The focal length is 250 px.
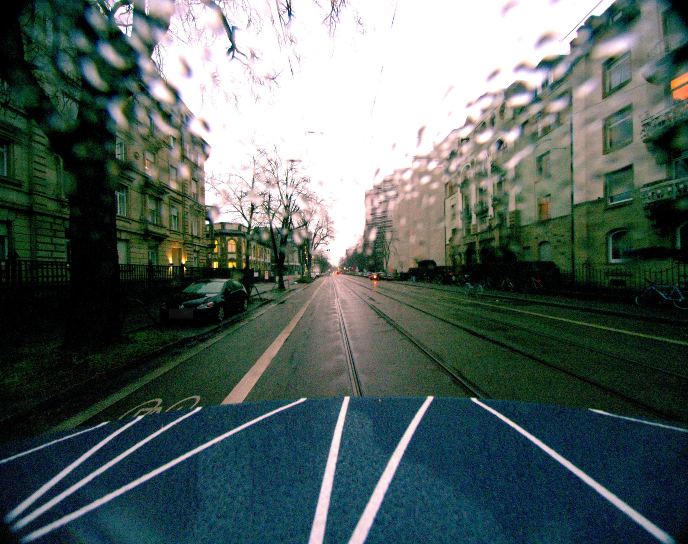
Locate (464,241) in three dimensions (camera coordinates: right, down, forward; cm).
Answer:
(1397, -348, 2832)

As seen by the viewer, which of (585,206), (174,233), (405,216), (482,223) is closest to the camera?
(585,206)

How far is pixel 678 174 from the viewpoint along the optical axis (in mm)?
13227

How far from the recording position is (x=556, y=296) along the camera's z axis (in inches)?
486

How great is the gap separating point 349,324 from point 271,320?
129 inches

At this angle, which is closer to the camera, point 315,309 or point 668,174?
point 315,309

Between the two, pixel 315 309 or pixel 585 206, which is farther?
pixel 585 206

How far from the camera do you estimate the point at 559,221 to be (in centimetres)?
1858

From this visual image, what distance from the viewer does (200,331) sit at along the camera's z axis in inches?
303

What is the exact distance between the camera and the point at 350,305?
473 inches

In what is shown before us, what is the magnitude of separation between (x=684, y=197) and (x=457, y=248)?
17.9 meters

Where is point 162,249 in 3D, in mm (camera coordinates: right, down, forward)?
(-15678, -1945, 21669)

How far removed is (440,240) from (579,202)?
2624 centimetres

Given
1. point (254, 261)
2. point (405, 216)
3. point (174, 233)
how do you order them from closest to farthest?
1. point (174, 233)
2. point (254, 261)
3. point (405, 216)

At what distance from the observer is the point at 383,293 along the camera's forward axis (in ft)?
59.2

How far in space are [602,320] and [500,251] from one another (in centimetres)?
1190

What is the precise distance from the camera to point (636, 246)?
13.8 m

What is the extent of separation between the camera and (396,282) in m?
34.4

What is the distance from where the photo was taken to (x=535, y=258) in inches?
821

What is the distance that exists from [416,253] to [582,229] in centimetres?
3492

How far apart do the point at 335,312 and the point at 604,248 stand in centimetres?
1822

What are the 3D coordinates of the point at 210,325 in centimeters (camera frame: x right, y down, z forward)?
(-450, 181, 842)
